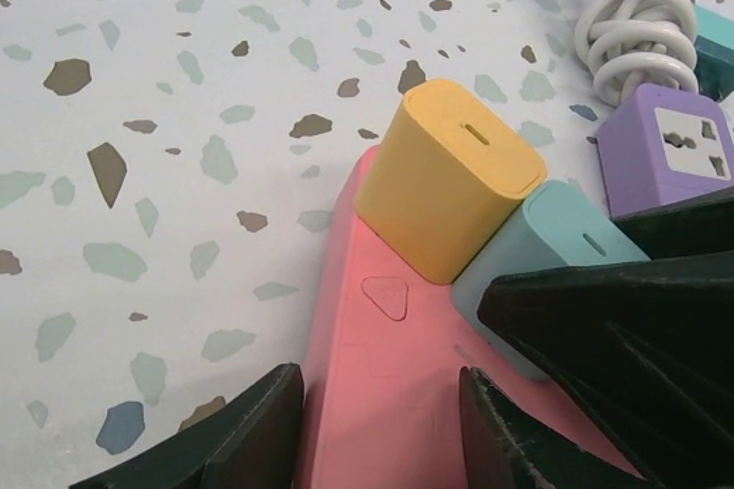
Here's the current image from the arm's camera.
Of the pink power strip and the yellow plug, which is farther away from the fingertips on the gripper? The yellow plug.
Measured from the gripper's fingertips, which is farther: the teal adapter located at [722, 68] or the purple socket block located at [665, 145]? The teal adapter.
